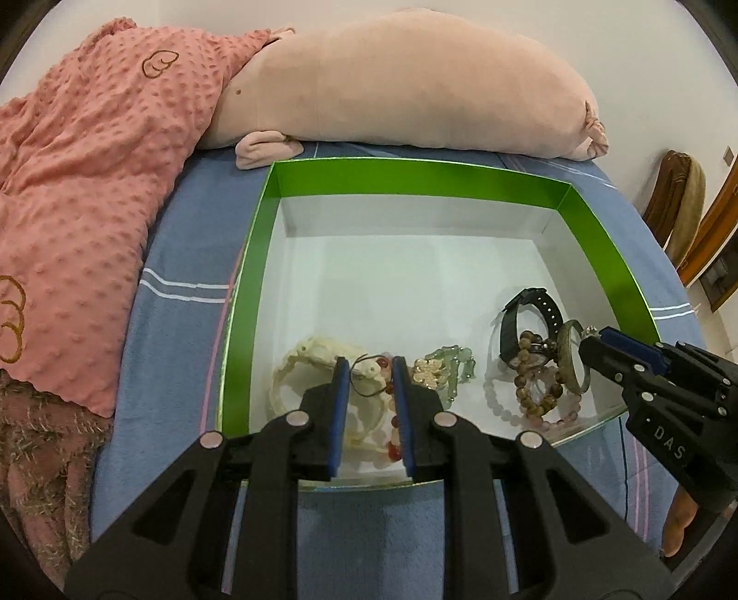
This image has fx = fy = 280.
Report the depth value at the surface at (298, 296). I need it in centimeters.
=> Approximately 20.8 centimeters
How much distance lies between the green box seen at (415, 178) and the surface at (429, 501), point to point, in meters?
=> Approximately 0.228 meters
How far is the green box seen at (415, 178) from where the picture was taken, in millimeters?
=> Approximately 208 millimeters
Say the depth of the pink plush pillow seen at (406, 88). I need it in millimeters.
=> Approximately 266 millimeters
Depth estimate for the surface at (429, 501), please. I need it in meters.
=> Approximately 0.135 meters
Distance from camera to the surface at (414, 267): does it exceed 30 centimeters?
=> No
